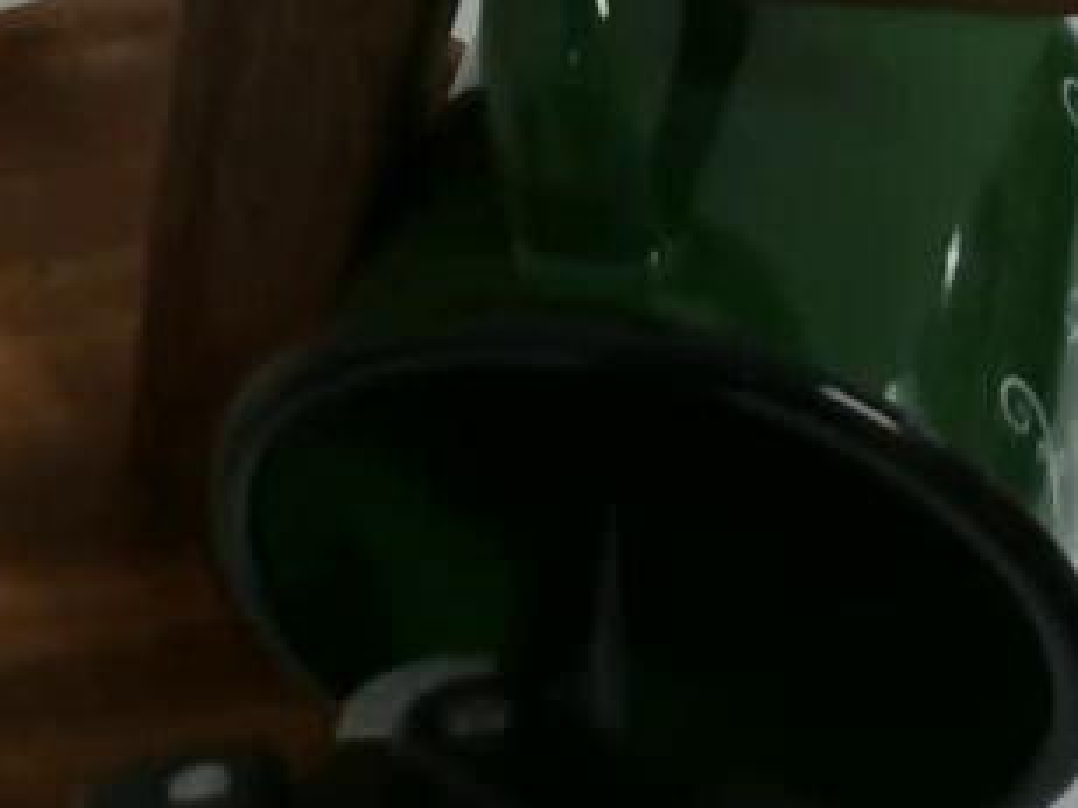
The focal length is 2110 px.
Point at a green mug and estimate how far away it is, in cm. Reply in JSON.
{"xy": [607, 365], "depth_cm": 17.7}
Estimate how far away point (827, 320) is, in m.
0.183
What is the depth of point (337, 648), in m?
0.222
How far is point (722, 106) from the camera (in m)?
0.204
